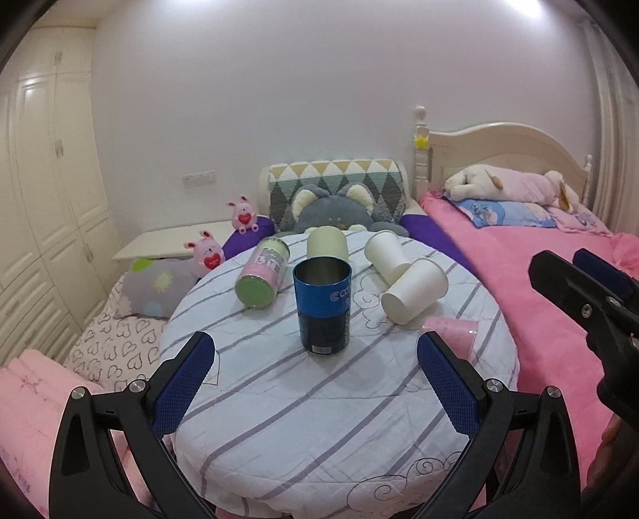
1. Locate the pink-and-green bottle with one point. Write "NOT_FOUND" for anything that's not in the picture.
(264,276)
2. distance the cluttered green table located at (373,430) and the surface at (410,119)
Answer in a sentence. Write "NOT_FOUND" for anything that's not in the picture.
NOT_FOUND
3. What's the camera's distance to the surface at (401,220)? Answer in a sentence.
The scene depth at the surface at (401,220) is 104.2 centimetres.
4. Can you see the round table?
Yes.
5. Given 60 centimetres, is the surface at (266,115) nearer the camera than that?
No.
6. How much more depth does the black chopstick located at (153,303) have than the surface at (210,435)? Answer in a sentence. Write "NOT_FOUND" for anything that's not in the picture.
NOT_FOUND
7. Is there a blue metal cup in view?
Yes.
